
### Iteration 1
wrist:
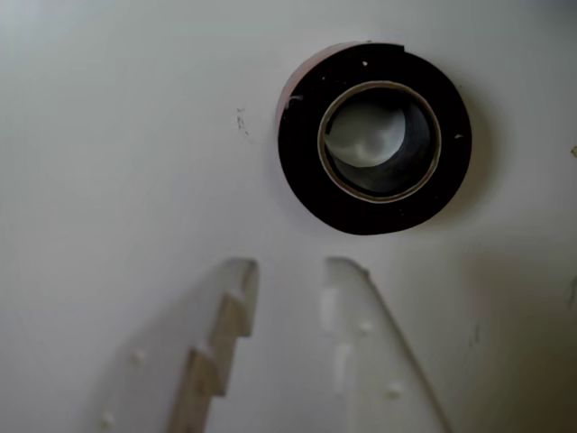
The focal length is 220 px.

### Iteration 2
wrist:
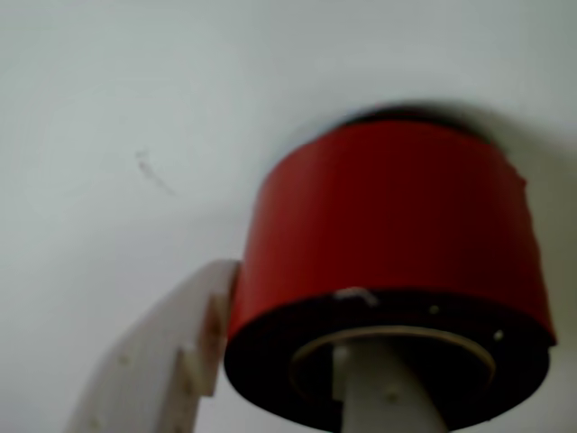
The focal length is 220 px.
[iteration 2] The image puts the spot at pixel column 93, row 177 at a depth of 132 mm.
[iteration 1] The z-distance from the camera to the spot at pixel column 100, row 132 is 175 mm.
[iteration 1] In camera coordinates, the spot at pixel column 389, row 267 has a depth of 182 mm.
